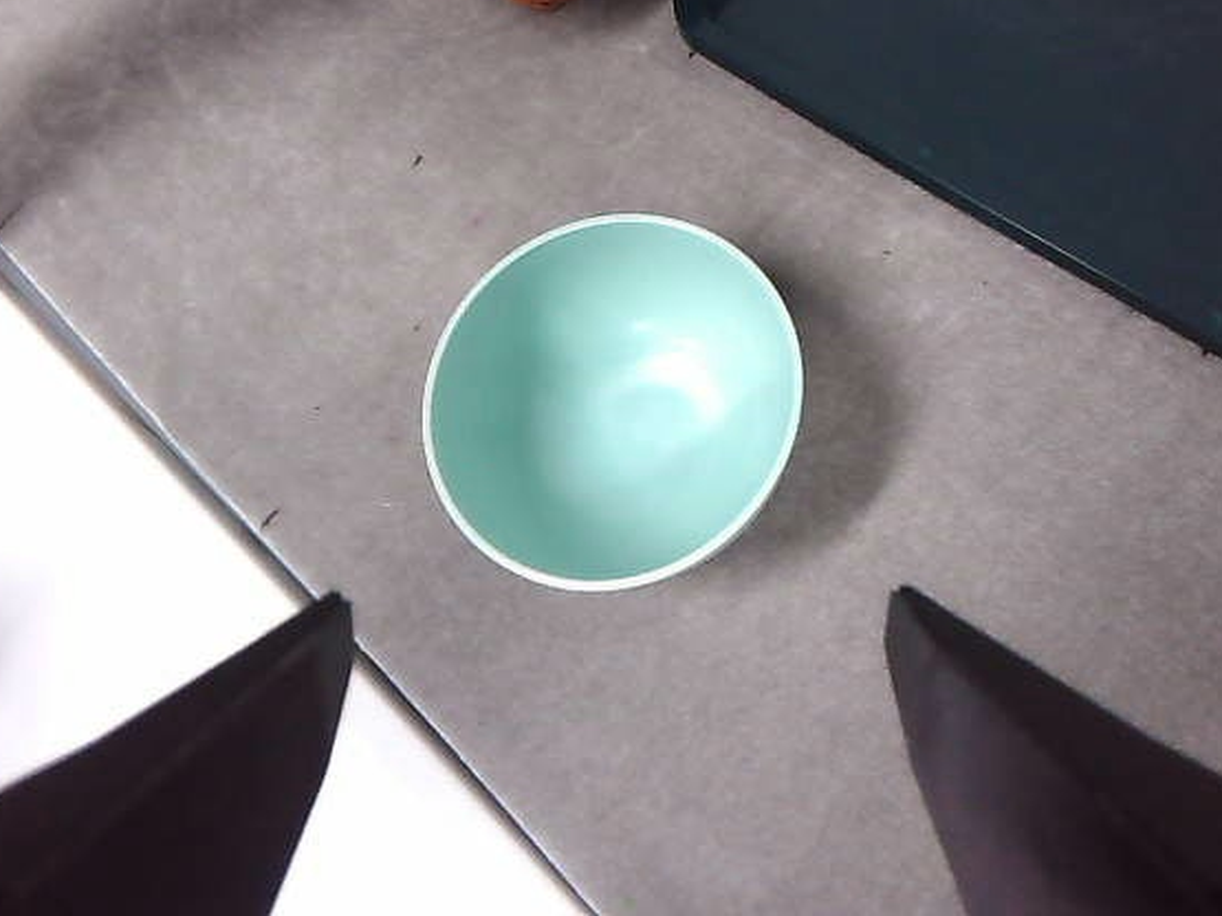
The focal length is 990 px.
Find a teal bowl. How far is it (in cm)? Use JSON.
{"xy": [611, 399], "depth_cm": 35.1}
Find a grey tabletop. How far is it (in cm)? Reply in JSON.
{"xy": [230, 190], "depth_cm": 43.9}
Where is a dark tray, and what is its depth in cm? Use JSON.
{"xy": [1042, 56], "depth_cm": 35.6}
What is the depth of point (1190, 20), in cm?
34.6
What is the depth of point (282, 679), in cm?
10.0
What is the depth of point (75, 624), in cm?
38.5
